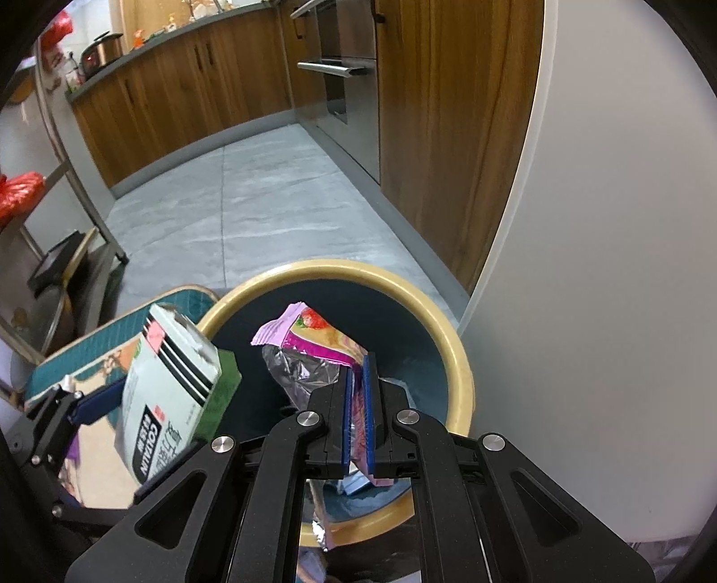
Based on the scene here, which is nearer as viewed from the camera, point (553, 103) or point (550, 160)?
point (553, 103)

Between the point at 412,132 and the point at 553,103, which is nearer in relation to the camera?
the point at 553,103

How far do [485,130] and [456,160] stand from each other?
80mm

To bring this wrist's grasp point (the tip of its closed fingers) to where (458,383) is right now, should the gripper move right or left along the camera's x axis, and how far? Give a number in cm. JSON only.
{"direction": "right", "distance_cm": 7.5}

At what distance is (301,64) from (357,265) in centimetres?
87.5

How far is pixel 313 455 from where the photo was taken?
0.065 metres

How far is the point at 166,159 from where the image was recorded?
1.120 meters

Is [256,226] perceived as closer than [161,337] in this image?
No

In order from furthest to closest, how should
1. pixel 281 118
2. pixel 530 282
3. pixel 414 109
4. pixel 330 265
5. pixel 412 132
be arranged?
pixel 281 118 > pixel 412 132 > pixel 414 109 > pixel 330 265 > pixel 530 282

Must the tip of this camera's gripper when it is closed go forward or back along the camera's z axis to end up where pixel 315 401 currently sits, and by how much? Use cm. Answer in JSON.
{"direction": "back", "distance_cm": 4.2}

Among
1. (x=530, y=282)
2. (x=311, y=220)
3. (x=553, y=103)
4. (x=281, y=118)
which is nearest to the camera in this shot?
(x=553, y=103)

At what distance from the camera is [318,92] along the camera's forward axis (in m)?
0.772

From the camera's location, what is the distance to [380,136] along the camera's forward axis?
52.1 cm

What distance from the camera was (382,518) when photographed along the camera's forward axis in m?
0.140

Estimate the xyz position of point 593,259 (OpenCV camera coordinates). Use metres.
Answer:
(0.128, -0.020, 0.109)

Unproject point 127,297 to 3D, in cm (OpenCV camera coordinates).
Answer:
(-71.4, 0.1, 62.7)

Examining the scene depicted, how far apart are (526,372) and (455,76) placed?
1.151 ft

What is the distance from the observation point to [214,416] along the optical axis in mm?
113

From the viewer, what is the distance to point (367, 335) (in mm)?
316

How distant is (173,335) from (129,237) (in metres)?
1.134

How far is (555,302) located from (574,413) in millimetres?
90

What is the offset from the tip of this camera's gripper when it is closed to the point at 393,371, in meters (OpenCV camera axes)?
(0.040, 0.052, 0.192)

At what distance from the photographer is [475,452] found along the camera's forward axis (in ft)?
0.213

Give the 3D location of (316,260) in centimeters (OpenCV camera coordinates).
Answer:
(-4.4, -3.6, 27.6)

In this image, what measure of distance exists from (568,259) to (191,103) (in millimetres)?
1621

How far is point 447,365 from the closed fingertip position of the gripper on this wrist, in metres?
0.111

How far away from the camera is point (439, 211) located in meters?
0.436
